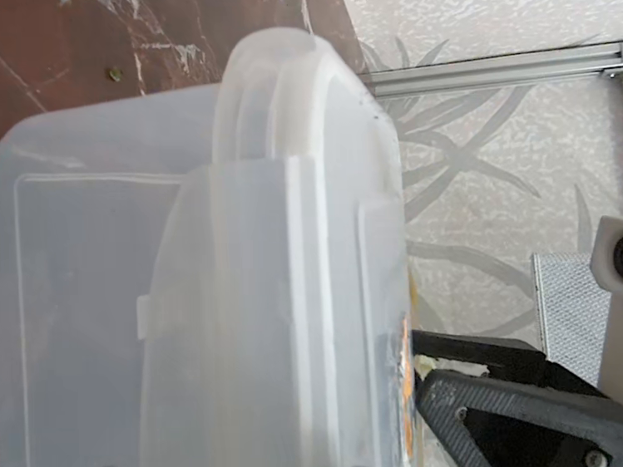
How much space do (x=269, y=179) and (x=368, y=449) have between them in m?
0.061

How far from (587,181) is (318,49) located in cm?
84.3

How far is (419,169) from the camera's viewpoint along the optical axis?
0.889m

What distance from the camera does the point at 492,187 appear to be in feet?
2.849

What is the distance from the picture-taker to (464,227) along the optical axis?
870 mm

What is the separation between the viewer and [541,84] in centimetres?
86.6

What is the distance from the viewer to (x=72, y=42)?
15.0 cm

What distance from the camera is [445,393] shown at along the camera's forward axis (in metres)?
0.225

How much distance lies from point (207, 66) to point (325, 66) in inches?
6.53

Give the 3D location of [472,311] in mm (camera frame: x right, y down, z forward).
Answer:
(223, 100, 856)

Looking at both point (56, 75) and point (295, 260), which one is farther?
point (56, 75)

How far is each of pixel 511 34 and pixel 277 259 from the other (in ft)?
2.665

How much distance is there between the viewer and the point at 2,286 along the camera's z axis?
0.121m

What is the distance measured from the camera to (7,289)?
0.397ft

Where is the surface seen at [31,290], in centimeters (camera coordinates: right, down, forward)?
(-6.3, 1.2, 11.9)

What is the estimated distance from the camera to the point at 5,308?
12.1 cm

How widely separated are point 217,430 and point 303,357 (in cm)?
1.7

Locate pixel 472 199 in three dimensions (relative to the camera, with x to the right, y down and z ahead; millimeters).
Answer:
(232, -52, 872)
